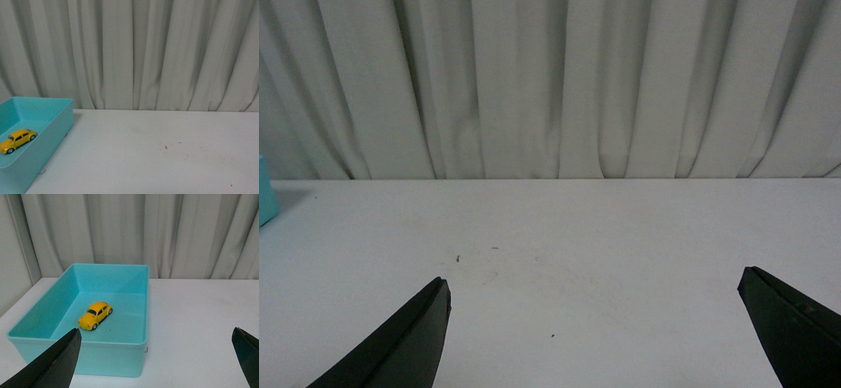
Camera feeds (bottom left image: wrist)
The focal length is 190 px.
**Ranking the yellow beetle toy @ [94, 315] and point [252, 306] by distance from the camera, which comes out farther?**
point [252, 306]

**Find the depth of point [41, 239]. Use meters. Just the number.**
0.605

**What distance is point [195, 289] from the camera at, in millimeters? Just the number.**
663

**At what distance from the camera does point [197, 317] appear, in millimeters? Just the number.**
518

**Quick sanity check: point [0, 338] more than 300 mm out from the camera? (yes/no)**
Yes.

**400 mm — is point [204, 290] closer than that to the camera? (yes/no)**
No.

